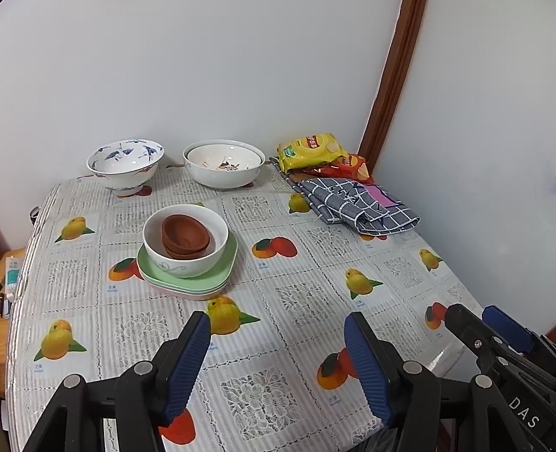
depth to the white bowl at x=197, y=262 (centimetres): 31
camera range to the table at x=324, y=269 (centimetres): 45
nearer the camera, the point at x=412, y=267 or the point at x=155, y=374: point at x=155, y=374
